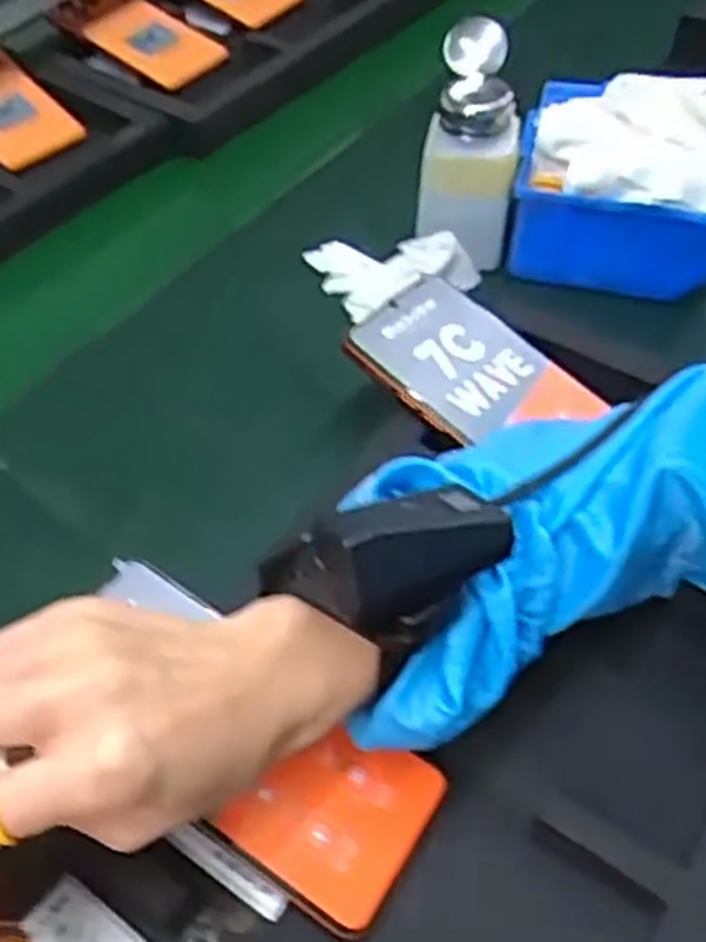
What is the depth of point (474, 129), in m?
0.538
